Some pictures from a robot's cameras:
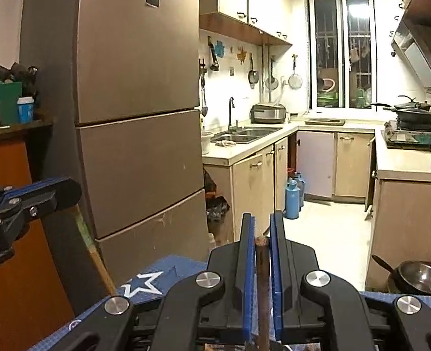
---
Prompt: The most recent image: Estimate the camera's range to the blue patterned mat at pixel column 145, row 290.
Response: 0.70 m

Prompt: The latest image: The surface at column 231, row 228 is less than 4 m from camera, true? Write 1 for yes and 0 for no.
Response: 1

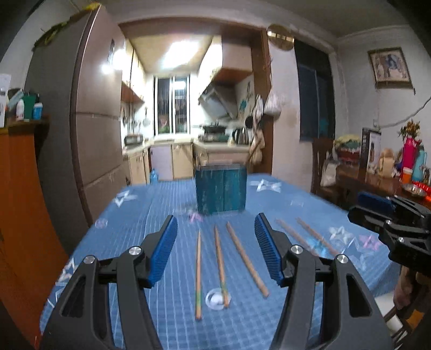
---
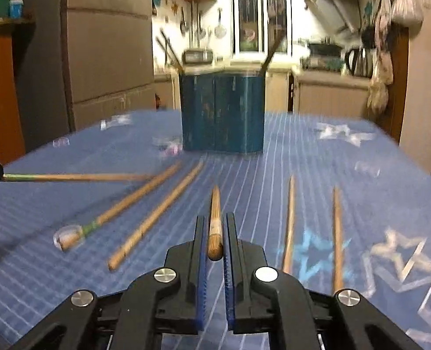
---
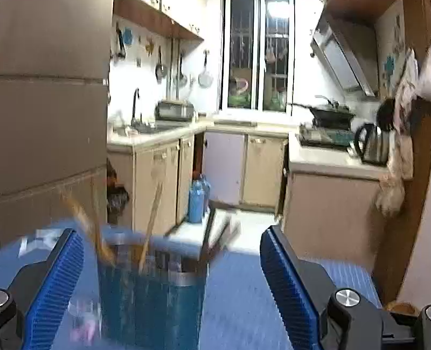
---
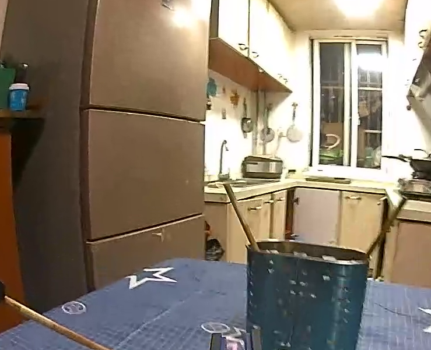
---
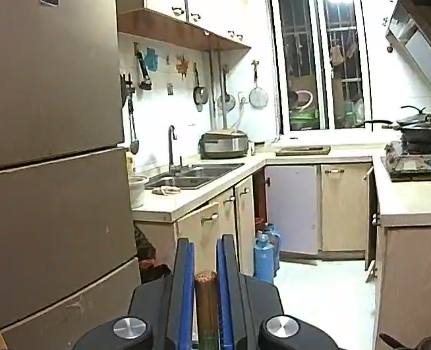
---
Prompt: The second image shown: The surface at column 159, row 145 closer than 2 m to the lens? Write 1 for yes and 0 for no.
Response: 0

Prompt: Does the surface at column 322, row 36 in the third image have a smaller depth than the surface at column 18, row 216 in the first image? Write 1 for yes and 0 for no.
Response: 0

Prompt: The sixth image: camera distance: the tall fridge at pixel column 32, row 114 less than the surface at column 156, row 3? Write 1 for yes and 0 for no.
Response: 1

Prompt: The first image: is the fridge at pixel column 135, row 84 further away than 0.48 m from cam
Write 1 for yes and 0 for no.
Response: 1

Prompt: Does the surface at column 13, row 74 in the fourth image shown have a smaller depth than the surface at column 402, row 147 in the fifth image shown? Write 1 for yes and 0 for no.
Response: 1

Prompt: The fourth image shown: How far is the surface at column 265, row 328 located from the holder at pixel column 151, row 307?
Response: 0.20 m

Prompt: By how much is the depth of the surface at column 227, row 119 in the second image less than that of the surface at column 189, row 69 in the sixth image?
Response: 0.53 m

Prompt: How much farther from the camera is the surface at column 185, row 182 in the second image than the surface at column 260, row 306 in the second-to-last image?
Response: 0.38 m

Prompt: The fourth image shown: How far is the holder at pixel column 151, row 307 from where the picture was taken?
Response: 0.38 m

